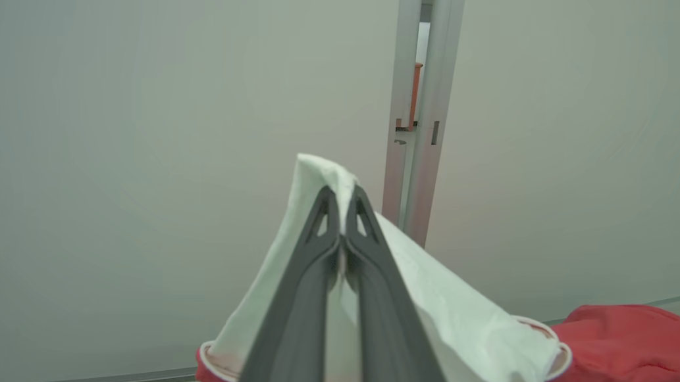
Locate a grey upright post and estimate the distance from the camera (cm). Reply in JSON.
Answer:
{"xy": [426, 97], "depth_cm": 43.9}

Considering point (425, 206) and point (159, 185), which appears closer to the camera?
point (159, 185)

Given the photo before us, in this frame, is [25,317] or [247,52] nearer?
[247,52]

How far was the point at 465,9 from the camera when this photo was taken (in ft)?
1.31

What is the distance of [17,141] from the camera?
37.2 centimetres

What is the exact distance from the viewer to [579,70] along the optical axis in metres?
0.46

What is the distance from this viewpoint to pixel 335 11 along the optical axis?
1.246 ft

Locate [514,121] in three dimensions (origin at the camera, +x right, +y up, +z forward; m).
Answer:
(0.255, 0.102, 0.467)

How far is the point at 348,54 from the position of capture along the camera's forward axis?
15.82 inches

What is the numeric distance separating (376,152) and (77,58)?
0.39 meters

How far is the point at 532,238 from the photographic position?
55.8cm

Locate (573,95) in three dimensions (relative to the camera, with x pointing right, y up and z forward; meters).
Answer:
(0.345, 0.142, 0.468)

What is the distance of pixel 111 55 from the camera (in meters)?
0.36

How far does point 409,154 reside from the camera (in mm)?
469

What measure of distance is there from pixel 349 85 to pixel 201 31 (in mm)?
192

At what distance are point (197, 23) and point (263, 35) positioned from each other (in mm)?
77

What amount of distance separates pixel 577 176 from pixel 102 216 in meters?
0.73

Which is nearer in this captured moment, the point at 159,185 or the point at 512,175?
the point at 159,185
